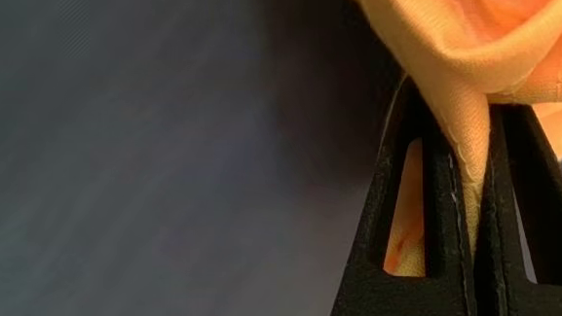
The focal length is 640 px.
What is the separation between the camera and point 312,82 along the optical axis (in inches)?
5.32

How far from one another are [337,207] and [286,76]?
0.03m

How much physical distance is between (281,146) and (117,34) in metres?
0.04

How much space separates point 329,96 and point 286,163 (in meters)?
0.02

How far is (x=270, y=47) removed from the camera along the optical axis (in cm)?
13.0

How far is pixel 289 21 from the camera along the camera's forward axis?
129 millimetres

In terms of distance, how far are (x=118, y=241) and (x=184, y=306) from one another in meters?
0.02

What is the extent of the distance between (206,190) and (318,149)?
0.03m

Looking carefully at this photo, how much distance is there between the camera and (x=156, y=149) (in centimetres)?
12.8

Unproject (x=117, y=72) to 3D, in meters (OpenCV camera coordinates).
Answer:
(-0.029, -0.016, 0.122)

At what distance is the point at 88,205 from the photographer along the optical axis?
0.417 ft

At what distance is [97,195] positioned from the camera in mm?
127

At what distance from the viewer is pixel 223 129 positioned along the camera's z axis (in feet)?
0.43

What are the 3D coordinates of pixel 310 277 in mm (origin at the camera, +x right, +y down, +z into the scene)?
(7, 27, 149)

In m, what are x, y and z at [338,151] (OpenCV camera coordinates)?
(0.013, -0.002, 0.142)

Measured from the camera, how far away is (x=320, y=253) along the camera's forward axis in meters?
0.15

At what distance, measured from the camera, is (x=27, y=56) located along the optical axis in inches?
4.62

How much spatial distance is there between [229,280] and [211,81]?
4.4cm
